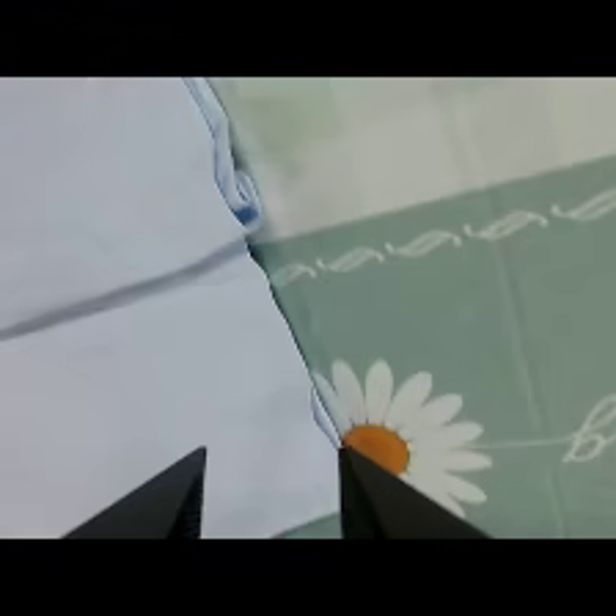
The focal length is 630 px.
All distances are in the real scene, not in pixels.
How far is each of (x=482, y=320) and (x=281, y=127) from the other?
129 mm

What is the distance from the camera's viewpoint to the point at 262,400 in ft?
1.190

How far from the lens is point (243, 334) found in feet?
1.137

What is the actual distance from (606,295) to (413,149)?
4.06 inches

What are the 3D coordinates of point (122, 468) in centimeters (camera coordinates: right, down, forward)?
(-9.9, 8.6, 43.2)

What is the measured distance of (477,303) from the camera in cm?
29.2

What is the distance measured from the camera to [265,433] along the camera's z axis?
374 mm

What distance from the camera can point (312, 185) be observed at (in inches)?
11.64

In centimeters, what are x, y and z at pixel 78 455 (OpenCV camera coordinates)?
(-13.2, 7.8, 44.0)

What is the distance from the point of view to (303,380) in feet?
1.136

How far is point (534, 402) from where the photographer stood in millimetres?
303

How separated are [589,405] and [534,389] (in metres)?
0.025

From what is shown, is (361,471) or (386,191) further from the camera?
(386,191)

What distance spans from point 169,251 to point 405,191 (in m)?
0.130

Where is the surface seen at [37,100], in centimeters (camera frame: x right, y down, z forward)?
(-11.9, -12.6, 32.7)

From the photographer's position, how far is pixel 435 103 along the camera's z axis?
26.1cm

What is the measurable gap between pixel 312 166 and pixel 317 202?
0.055 feet

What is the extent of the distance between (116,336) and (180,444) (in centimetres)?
8.0

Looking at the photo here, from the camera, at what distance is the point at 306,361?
340 mm

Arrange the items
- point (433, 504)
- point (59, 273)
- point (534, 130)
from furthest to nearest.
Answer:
1. point (59, 273)
2. point (534, 130)
3. point (433, 504)

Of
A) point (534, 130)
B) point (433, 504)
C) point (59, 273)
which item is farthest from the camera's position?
point (59, 273)

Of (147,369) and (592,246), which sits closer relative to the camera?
(592,246)
